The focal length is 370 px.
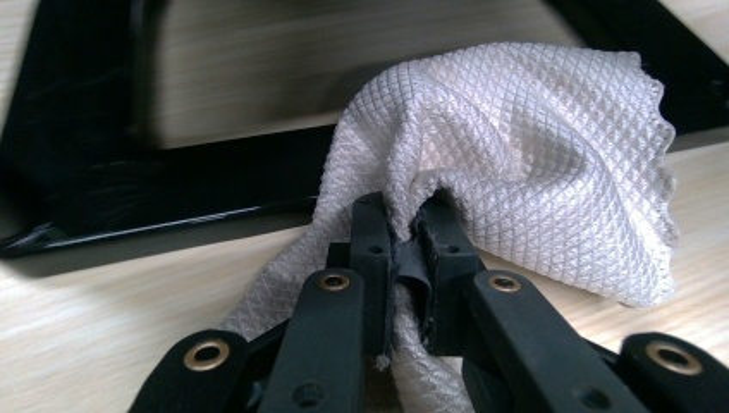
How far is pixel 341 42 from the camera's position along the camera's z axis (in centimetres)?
16.2

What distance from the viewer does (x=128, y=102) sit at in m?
0.14

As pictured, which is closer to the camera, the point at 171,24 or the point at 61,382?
the point at 61,382

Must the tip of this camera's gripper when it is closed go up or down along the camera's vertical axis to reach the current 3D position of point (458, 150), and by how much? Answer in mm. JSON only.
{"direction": "up", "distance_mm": 21}

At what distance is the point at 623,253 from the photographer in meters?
0.09

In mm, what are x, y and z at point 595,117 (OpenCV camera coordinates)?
(61, -23, 96)

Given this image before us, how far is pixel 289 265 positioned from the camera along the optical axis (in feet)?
0.30

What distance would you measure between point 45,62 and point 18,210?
66mm

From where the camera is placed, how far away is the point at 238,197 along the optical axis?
4.57 inches

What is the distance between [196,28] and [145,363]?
0.443ft

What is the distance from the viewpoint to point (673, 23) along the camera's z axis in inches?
6.69

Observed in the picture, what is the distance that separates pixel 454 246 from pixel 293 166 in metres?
0.07

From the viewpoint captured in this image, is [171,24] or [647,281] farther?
[171,24]

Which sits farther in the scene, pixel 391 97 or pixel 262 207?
pixel 262 207

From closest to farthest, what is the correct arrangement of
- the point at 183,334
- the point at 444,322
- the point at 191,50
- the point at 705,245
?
the point at 444,322 → the point at 183,334 → the point at 705,245 → the point at 191,50

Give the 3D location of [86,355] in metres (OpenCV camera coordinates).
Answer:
(-0.070, 0.038, 0.093)

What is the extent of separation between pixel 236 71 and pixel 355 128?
3.02 inches

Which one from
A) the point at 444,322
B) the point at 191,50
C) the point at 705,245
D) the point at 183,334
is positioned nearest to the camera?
the point at 444,322

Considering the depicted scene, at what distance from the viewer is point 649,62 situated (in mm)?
158

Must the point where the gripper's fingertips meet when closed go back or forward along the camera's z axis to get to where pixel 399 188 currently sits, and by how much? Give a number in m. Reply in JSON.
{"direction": "back", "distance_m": 0.024}

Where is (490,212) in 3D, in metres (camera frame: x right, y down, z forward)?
(0.030, 0.002, 0.087)

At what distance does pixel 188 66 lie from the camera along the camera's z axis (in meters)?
0.15

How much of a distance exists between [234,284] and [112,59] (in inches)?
4.29

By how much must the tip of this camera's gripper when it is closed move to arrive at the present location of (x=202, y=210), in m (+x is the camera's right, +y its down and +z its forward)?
(-0.059, -0.005, 0.000)

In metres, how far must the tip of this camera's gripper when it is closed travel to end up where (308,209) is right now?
0.03

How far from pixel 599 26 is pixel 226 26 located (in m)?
0.17

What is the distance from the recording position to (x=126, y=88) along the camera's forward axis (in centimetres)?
13.8
